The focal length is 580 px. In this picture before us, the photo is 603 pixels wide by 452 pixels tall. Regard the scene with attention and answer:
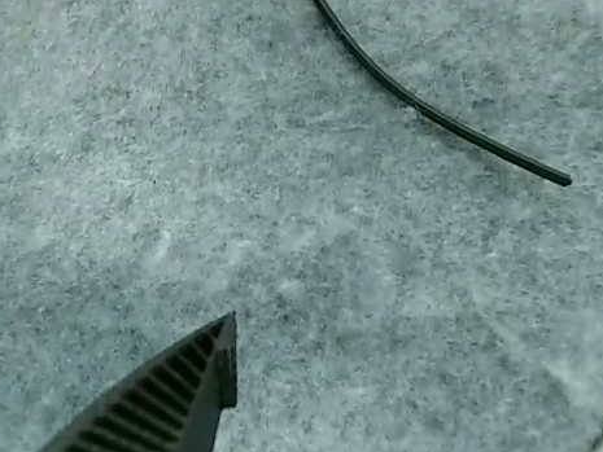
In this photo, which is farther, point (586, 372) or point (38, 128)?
point (38, 128)

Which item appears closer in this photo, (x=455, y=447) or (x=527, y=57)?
(x=455, y=447)

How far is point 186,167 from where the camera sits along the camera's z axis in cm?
18.4

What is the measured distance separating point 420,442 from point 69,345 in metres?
0.105

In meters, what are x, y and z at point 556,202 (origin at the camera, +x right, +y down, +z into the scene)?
(0.075, -0.007, 0.178)

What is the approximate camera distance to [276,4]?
0.198 metres

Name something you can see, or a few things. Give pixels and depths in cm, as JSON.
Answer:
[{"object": "table", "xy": [114, 197], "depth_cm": 18.2}]

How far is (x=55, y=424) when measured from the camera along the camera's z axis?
164 millimetres

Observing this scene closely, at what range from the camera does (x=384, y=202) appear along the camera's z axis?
7.04 inches

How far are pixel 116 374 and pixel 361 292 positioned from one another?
7.6cm

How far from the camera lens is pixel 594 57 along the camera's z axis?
7.45 inches

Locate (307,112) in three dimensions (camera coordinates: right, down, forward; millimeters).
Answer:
(2, -36, 188)

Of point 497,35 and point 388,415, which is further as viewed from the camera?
point 497,35

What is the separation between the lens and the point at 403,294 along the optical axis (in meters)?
0.172

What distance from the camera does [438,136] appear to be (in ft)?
0.603

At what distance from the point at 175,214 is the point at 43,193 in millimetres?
44

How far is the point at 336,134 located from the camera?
18.5 centimetres

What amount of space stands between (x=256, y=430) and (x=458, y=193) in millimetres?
91
